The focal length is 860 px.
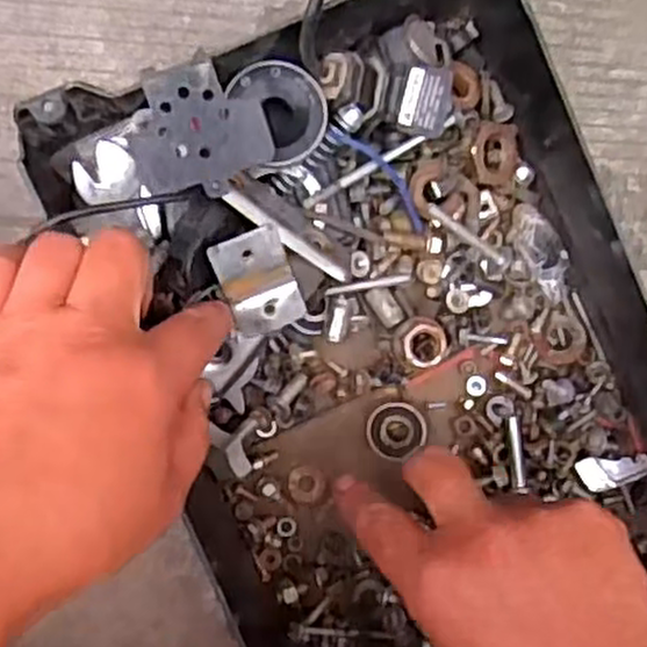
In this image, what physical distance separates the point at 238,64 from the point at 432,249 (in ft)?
0.40

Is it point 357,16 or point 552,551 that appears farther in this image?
point 357,16

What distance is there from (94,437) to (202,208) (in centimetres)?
13.1

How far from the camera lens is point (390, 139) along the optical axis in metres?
0.42

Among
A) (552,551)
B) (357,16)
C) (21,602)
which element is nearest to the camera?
(21,602)

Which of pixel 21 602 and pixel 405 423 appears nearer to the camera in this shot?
pixel 21 602

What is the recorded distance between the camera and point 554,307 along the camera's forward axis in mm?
425

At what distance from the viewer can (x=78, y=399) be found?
0.909 feet

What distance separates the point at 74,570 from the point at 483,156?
0.26 m

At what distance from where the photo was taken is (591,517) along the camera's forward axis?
307 mm

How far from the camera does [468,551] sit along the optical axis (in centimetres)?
30.2

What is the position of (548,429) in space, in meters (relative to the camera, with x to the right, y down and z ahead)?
(0.112, 0.053, 0.419)

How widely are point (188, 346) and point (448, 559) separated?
4.79 inches

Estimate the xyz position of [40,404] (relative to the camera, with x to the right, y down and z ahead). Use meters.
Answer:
(-0.087, 0.026, 0.274)

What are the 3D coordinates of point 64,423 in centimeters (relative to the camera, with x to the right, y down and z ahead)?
(-7.9, 3.1, 27.3)

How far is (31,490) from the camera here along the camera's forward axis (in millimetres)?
262

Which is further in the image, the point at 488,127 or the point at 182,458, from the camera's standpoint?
the point at 488,127

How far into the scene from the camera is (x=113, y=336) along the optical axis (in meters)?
0.30

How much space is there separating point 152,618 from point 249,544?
64 mm

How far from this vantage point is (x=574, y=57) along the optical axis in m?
0.43

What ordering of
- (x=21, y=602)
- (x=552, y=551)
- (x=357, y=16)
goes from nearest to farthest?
(x=21, y=602)
(x=552, y=551)
(x=357, y=16)

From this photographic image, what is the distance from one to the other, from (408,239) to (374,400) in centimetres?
8.1

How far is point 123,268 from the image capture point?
0.31 metres
